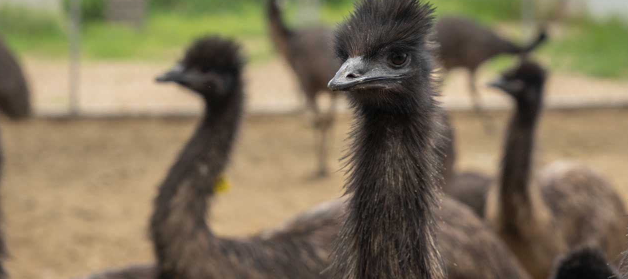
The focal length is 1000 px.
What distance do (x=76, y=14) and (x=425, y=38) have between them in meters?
8.58

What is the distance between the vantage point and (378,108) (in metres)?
2.64

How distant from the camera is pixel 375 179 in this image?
260 cm

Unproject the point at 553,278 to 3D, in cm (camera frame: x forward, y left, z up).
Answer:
(386, -92, -53)

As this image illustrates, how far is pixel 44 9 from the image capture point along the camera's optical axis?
13382 millimetres

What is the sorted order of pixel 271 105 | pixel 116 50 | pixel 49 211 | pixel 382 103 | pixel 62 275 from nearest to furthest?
pixel 382 103 < pixel 62 275 < pixel 49 211 < pixel 271 105 < pixel 116 50

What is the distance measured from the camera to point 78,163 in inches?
363

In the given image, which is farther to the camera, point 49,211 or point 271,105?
point 271,105

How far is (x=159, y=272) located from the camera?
423 cm

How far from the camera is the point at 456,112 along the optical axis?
11.4 m

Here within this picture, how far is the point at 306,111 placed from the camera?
10.4 m

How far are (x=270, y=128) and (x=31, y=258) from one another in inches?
180

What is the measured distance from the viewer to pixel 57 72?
43.3 ft

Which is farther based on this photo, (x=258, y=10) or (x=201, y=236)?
(x=258, y=10)

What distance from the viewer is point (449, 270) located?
14.0 ft

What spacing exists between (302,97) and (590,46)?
18.5 ft

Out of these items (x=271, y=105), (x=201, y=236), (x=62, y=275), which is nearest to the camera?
(x=201, y=236)

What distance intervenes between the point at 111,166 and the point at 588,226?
15.6 ft

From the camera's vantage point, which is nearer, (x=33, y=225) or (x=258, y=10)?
(x=33, y=225)

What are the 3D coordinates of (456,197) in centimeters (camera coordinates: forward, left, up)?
(629, -89, -36)

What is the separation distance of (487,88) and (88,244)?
281 inches

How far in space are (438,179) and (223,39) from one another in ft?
7.33

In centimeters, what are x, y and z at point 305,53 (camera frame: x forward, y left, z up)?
(933, 8, 80)
